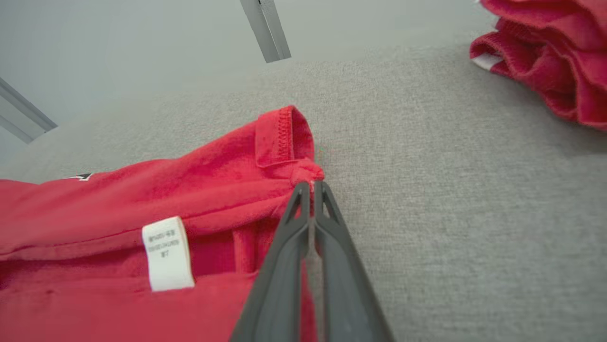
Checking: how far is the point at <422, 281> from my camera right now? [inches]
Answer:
3.9 in
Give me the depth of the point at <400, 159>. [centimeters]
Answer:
14.2 cm
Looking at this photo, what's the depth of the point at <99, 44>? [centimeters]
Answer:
64.9 cm
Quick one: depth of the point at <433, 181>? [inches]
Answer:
5.0 in
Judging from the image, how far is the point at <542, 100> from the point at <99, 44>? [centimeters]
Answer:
95.7 cm
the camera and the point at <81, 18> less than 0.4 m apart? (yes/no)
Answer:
no
